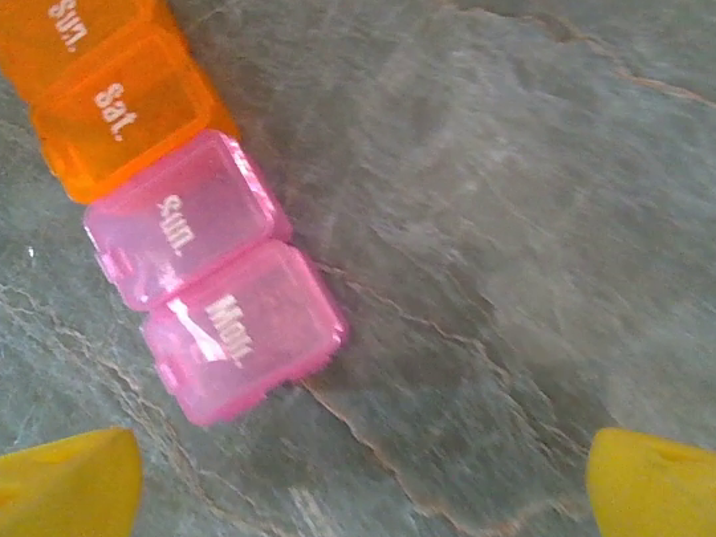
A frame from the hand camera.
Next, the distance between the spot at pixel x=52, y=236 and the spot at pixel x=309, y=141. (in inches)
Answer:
Approximately 3.1 inches.
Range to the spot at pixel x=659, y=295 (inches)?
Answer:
Approximately 4.8 inches.
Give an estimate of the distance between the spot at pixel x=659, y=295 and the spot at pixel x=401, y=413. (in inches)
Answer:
Approximately 2.7 inches.
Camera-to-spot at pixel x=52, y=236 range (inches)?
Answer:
Approximately 5.7 inches.
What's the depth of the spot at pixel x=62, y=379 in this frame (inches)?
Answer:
Approximately 5.6 inches.
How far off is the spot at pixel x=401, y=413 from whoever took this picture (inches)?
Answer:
Approximately 5.1 inches.
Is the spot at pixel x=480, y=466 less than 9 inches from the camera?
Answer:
Yes.
